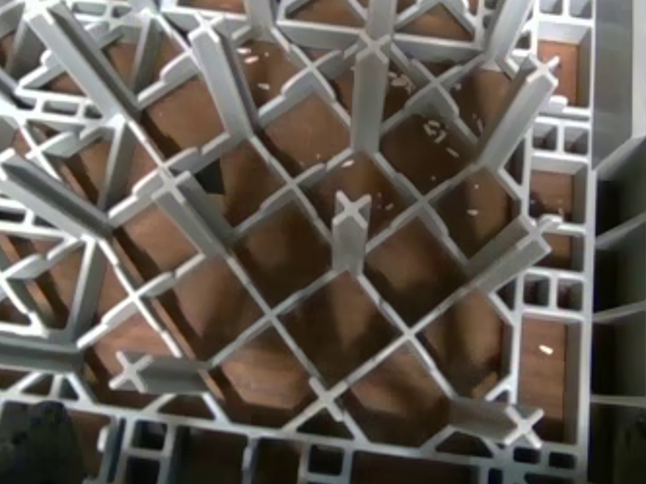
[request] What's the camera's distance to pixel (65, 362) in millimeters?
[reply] 252mm.
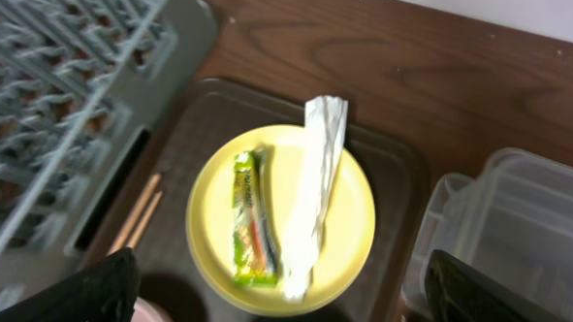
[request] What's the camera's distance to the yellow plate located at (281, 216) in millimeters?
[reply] 327mm.
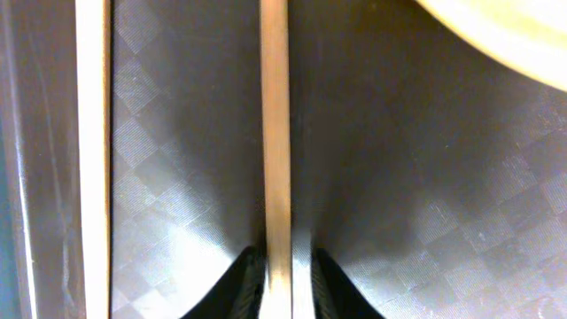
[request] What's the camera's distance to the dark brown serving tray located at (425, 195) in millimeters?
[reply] 90mm.
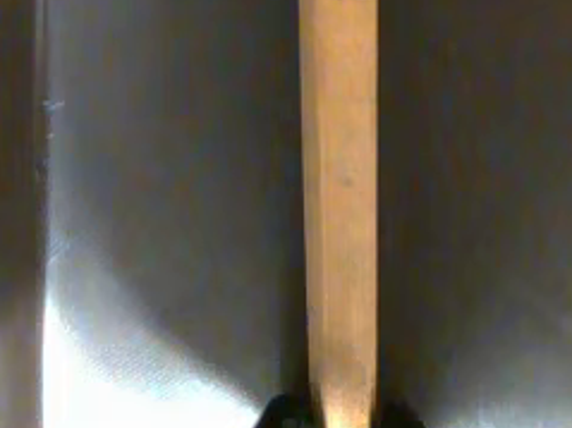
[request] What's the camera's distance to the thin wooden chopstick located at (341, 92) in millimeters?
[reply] 82mm.
